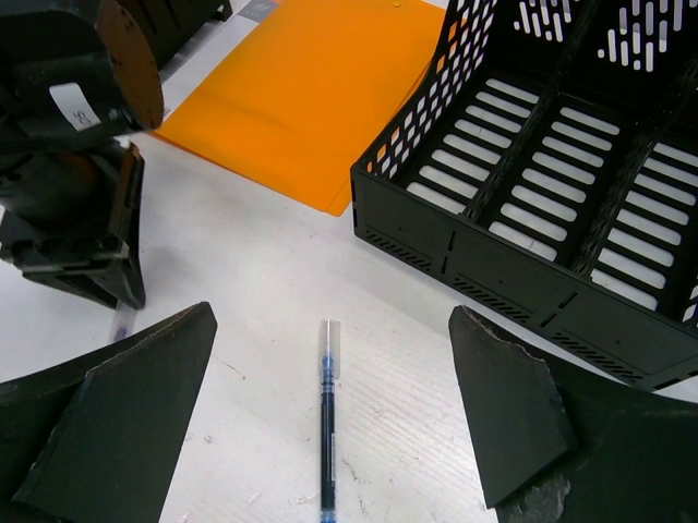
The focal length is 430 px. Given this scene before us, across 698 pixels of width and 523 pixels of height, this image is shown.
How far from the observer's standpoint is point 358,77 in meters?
0.46

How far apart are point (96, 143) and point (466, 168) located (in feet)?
1.00

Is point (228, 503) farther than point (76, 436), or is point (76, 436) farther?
point (228, 503)

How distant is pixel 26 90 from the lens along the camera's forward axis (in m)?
0.18

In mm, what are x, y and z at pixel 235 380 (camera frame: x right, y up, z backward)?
(-86, -85, -320)

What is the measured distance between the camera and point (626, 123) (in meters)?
0.41

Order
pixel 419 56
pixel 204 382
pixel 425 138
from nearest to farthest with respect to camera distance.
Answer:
1. pixel 204 382
2. pixel 425 138
3. pixel 419 56

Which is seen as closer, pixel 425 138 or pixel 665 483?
pixel 665 483

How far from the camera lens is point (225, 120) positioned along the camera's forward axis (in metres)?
0.44

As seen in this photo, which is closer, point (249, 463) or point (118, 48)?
point (118, 48)

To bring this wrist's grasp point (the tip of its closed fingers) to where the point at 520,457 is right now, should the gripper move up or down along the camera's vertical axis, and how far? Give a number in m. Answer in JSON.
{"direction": "down", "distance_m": 0.024}

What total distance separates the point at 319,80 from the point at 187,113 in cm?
14.5

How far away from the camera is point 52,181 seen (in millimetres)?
238

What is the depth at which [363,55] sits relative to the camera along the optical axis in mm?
478

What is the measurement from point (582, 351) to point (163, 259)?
346 millimetres

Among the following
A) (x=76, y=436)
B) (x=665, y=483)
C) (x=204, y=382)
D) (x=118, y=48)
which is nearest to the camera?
(x=665, y=483)

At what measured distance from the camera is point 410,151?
389 millimetres

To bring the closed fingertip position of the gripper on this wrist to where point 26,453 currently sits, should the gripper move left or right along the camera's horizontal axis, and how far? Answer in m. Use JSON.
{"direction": "left", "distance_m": 0.043}

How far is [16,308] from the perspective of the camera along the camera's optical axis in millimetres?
357

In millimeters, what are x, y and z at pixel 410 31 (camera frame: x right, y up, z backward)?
(71, 277, -495)

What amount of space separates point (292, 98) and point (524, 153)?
0.24 meters

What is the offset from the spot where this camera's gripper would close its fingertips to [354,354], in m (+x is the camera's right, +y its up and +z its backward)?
(0.011, -0.050, -0.176)

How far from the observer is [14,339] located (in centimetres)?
34.5

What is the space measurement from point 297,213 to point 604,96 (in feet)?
1.06

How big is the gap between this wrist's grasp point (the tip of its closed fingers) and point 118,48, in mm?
147

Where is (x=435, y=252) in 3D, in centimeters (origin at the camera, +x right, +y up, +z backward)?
(6.4, 1.2, -31.8)

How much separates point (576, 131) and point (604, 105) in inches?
1.72
